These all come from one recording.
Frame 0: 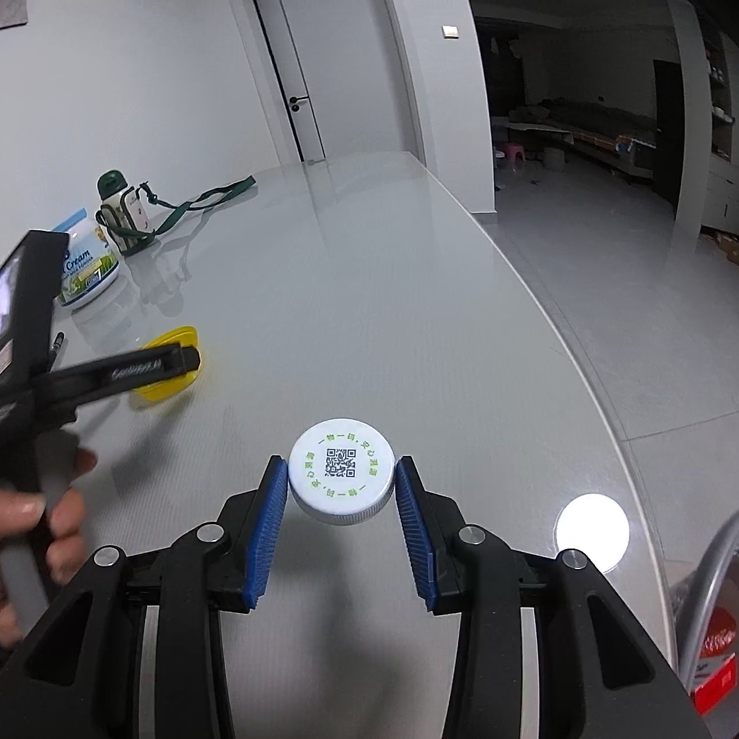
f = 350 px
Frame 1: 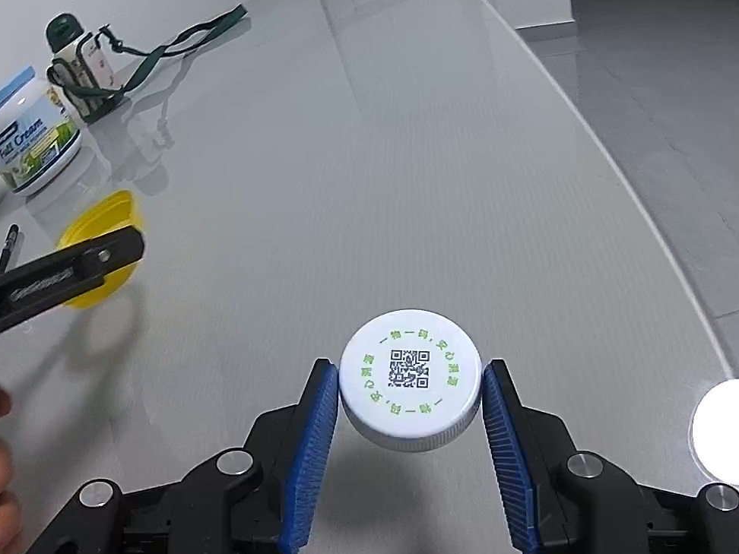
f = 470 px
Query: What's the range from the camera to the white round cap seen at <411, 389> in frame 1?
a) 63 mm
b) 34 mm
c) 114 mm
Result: c)
